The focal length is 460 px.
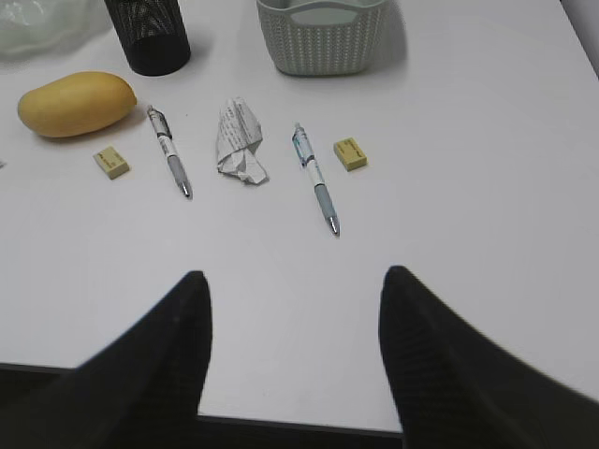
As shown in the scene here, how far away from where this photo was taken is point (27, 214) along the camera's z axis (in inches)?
17.08

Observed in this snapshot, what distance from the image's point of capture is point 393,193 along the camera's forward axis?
16.79 inches

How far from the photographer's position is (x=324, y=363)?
334 millimetres

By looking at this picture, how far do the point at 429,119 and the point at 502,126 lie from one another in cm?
7.2

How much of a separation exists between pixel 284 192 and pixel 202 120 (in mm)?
140

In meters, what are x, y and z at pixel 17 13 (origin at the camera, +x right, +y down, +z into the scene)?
(-0.346, -0.236, 0.563)

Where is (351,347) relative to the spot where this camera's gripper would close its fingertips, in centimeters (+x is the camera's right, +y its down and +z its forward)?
(3.8, 7.8, 21.9)

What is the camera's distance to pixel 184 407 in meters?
0.097

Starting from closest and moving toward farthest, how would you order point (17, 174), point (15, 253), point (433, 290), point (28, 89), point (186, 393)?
point (186, 393) → point (433, 290) → point (15, 253) → point (17, 174) → point (28, 89)

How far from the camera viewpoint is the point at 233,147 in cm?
44.2

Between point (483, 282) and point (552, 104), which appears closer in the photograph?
point (483, 282)

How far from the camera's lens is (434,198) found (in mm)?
419

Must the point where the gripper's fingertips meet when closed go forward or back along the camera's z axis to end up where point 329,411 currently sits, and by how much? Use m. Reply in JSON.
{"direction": "forward", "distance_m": 0.193}

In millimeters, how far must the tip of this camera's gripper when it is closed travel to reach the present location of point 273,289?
255

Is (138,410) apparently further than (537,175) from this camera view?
No

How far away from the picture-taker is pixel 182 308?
3.75 inches

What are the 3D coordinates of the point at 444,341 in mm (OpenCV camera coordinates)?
(26, 24, 83)

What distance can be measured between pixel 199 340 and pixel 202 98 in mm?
453

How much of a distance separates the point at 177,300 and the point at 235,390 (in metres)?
0.253

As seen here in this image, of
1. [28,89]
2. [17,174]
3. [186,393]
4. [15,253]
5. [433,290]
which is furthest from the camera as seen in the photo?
[28,89]

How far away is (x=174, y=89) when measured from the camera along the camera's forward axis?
537 millimetres

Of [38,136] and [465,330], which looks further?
[38,136]

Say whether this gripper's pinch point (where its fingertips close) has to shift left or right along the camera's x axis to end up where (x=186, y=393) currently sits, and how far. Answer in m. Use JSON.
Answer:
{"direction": "left", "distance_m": 0.023}

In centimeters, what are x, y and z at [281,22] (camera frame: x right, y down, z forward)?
(-2.1, -19.1, 47.7)

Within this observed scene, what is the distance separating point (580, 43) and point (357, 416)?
52.6 cm

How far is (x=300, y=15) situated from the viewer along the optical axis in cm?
46.8

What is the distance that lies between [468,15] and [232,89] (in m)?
0.320
